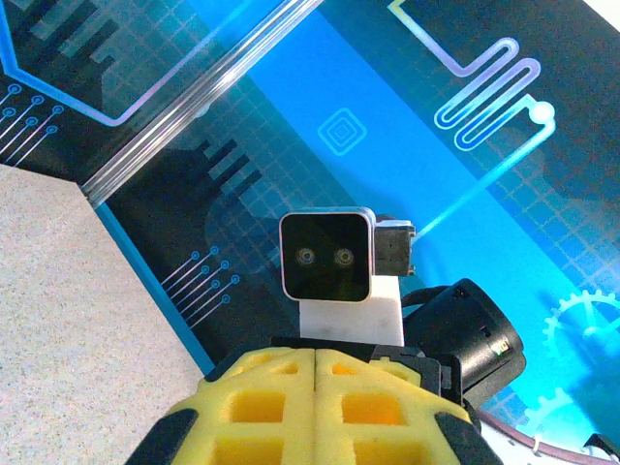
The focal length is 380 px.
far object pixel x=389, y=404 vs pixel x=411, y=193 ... pixel x=411, y=193
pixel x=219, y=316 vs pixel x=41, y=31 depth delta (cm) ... 24.0
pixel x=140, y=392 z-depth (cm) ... 52.1
